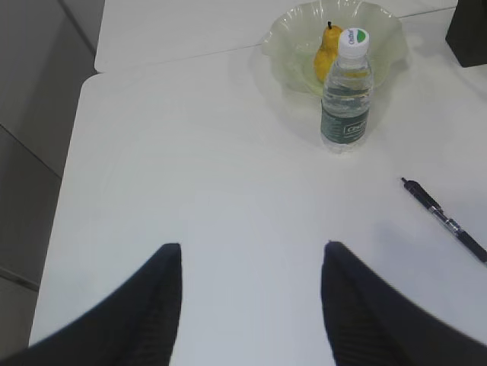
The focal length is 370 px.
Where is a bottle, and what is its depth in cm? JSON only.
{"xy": [348, 83], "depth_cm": 42.9}
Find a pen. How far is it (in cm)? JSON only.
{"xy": [412, 186], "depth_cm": 47.9}
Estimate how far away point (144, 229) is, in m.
0.515
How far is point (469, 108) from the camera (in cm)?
54.0
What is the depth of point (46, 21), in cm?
114.8
